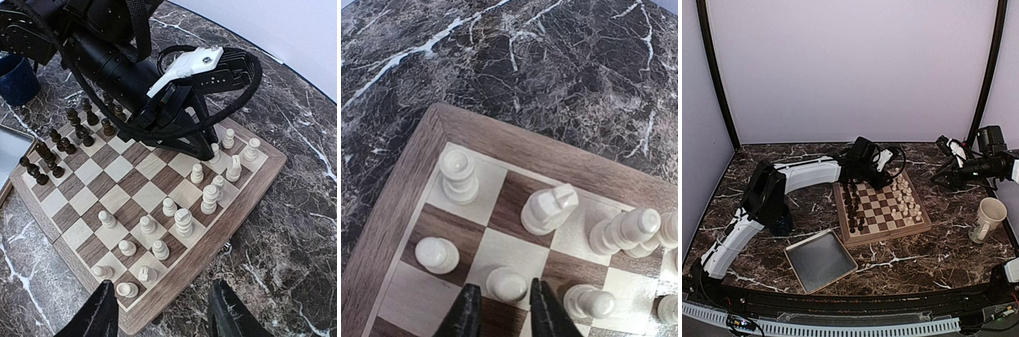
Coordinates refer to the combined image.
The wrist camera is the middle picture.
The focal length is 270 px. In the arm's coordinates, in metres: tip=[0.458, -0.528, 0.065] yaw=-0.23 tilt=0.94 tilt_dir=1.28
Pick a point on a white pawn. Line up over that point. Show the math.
White pawn: pixel (507, 283)
Spot straight below the gripper: (504, 293)
Offset right in the picture ≈ 0.001 m
Offset up in the picture ≈ 0.004 m
Picture right, in the arm's axes = (cos(yaw), sin(yaw)) = (cos(-0.23), sin(-0.23)) = (0.974, -0.228)
Picture up, in the arm's axes = (-sin(yaw), cos(yaw)) = (0.228, 0.974)
Move = offset right · picture right + offset up · picture up = 0.001 · (0.974, -0.228) + 0.004 · (0.228, 0.974) = (0.002, 0.004) m
New position = tip + move = (0.458, -0.528) + (0.002, 0.004) = (0.460, -0.524) m
Distance to move = √(0.002² + 0.004²) = 0.004 m
Lined up already (within 0.02 m)? 0.004 < 0.02, so yes
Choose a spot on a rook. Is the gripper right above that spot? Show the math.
Rook: pixel (458, 175)
Spot straight below the gripper: (504, 293)
Offset right in the picture ≈ -0.019 m
Offset up in the picture ≈ 0.041 m
Picture right, in the arm's axes = (cos(yaw), sin(yaw)) = (cos(-0.23), sin(-0.23)) = (0.974, -0.228)
Picture up, in the arm's axes = (-sin(yaw), cos(yaw)) = (0.228, 0.974)
Move = offset right · picture right + offset up · picture up = -0.019 · (0.974, -0.228) + 0.041 · (0.228, 0.974) = (-0.009, 0.044) m
New position = tip + move = (0.458, -0.528) + (-0.009, 0.044) = (0.449, -0.484) m
Distance to move = √((-0.009)² + 0.044²) = 0.045 m
Lined up (within 0.02 m)? 0.045 ≥ 0.02, so no
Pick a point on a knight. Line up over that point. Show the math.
Knight: pixel (549, 207)
Spot straight below the gripper: (504, 293)
Offset right in the picture ≈ 0.012 m
Offset up in the picture ≈ 0.027 m
Picture right, in the arm's axes = (cos(yaw), sin(yaw)) = (cos(-0.23), sin(-0.23)) = (0.974, -0.228)
Picture up, in the arm's axes = (-sin(yaw), cos(yaw)) = (0.228, 0.974)
Move = offset right · picture right + offset up · picture up = 0.012 · (0.974, -0.228) + 0.027 · (0.228, 0.974) = (0.018, 0.024) m
New position = tip + move = (0.458, -0.528) + (0.018, 0.024) = (0.476, -0.504) m
Distance to move = √(0.018² + 0.024²) = 0.030 m
Lined up already (within 0.02 m)? 0.030 ≥ 0.02, so no
